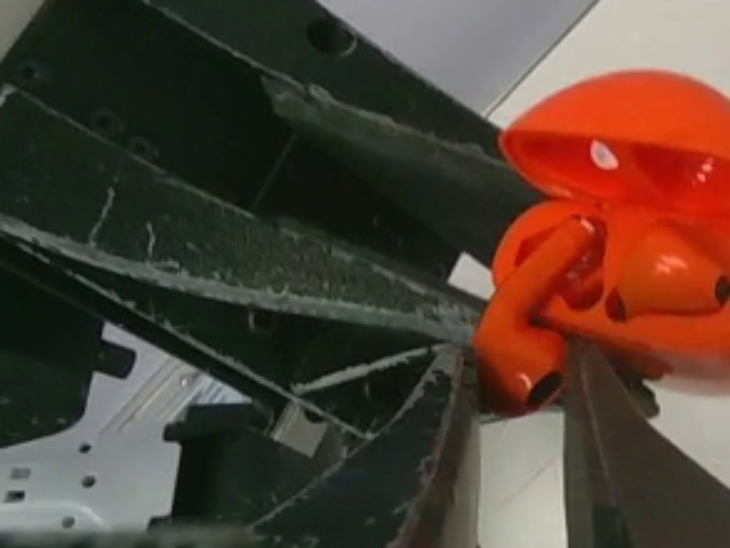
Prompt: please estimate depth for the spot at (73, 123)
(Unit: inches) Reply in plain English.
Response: The depth of the spot at (73, 123) is 6.9 inches.

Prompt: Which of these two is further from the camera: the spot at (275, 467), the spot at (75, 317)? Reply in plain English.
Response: Of the spot at (275, 467) and the spot at (75, 317), the one with the larger depth is the spot at (275, 467).

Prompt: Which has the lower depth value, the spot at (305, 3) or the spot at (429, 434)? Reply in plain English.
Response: Of the spot at (305, 3) and the spot at (429, 434), the shallower in depth is the spot at (429, 434).

